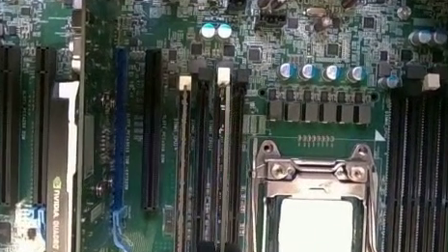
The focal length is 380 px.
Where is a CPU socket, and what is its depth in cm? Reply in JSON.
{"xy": [313, 208], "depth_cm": 21.8}
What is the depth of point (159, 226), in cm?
22.3
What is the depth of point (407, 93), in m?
0.21
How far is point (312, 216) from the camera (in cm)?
21.8
